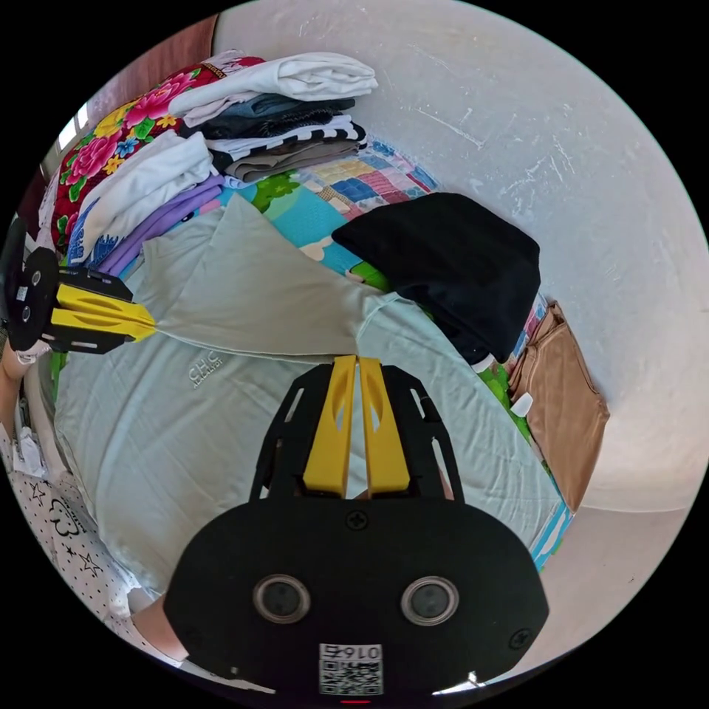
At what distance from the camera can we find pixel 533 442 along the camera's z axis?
13.37 inches

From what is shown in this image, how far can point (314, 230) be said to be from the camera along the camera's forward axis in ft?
1.138

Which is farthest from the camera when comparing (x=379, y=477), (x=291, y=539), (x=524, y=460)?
(x=524, y=460)

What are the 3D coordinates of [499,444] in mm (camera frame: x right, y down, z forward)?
(269, 153, 320)

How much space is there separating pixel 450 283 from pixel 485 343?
10.2cm

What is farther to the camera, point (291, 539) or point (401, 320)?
point (401, 320)

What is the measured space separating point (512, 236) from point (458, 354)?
13.95 inches

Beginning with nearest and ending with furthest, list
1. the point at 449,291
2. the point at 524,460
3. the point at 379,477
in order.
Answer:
the point at 379,477 → the point at 449,291 → the point at 524,460

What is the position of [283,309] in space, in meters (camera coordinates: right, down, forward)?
(-0.110, -0.081, 0.299)

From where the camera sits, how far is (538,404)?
0.365 m

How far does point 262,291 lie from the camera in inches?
11.76

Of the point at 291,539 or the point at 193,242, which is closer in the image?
the point at 291,539

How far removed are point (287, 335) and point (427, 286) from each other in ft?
0.688

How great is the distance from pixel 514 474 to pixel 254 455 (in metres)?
0.473

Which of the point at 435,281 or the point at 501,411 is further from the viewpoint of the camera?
the point at 501,411

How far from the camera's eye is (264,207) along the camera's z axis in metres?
0.338

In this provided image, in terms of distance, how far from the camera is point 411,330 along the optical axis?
0.327 meters

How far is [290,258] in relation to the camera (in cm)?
31.6

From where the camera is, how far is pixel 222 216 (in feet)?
1.041

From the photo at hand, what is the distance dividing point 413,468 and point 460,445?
1.004 feet

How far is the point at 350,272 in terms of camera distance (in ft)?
1.119

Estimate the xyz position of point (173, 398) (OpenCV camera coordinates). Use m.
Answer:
(-0.278, 0.054, 0.240)

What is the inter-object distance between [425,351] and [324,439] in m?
0.284
